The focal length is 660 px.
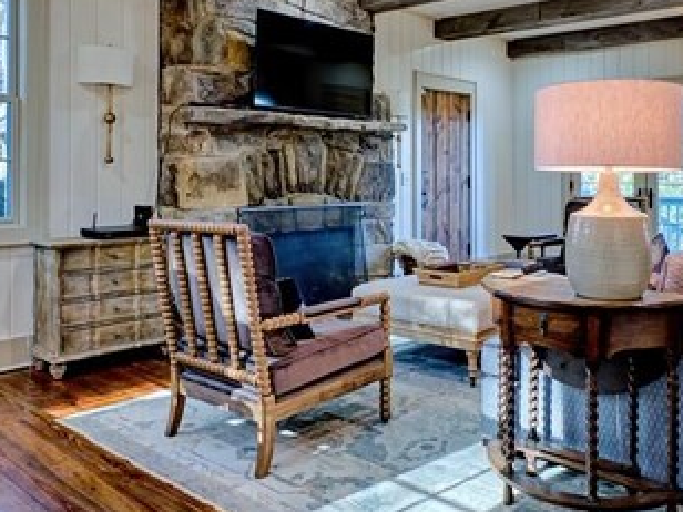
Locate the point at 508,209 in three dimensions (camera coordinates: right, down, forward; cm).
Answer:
(203, -57, 778)

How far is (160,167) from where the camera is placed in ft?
15.6

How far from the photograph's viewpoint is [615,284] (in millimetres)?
2117

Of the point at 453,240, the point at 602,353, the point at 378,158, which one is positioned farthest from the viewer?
the point at 453,240

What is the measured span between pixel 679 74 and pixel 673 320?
17.8ft

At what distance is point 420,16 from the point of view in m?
6.46

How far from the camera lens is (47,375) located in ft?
13.7

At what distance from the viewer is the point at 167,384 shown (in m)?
3.97

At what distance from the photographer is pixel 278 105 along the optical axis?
16.4 feet

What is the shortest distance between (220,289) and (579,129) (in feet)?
4.88

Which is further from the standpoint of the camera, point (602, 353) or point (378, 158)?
point (378, 158)

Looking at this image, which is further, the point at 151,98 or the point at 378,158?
the point at 378,158

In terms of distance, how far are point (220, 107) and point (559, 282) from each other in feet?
9.72

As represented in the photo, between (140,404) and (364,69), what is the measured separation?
11.2 ft

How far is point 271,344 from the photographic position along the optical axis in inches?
107

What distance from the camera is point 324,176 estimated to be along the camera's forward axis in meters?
5.61

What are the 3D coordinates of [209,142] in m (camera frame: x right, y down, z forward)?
(-0.94, -0.84, 4.89)

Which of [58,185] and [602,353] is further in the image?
[58,185]

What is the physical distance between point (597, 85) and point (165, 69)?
11.2 feet

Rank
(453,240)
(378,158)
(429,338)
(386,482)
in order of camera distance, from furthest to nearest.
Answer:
(453,240), (378,158), (429,338), (386,482)

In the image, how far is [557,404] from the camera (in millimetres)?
2593

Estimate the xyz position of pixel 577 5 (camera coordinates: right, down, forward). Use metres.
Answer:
(2.20, -2.33, 5.73)

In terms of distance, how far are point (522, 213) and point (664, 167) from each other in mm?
5835
